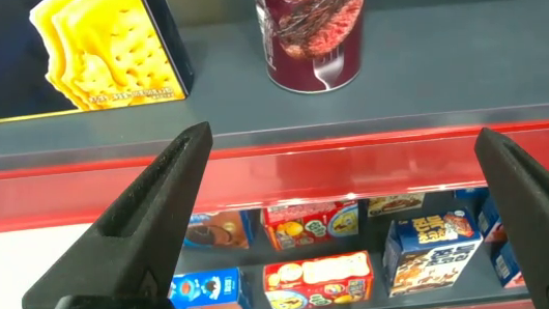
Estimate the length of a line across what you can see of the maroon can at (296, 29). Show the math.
Real span ≈ 5.9 cm
Edge pixels: (261, 29), (362, 29)
Span in the image = 362 − 261 = 101 px
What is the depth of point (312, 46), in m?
0.193
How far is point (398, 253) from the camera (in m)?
0.423
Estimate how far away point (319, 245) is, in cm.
57.2
